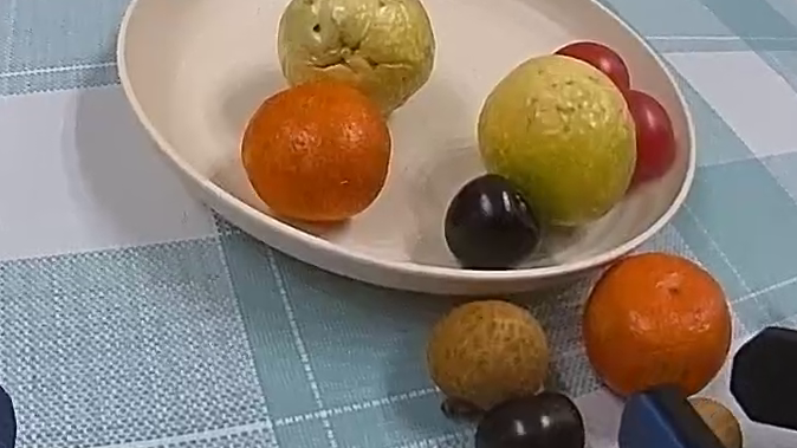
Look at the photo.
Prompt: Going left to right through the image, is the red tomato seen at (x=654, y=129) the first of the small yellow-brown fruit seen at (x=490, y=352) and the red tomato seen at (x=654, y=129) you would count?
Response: No

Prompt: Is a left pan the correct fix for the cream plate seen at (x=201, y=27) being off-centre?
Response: Yes

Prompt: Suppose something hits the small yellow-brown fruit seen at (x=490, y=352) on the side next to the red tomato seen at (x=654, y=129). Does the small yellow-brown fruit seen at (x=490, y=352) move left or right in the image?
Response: Left

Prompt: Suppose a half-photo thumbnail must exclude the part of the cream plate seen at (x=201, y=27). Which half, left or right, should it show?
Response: Right

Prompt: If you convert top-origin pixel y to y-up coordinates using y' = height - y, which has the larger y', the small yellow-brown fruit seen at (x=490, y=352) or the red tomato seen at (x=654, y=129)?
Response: The red tomato

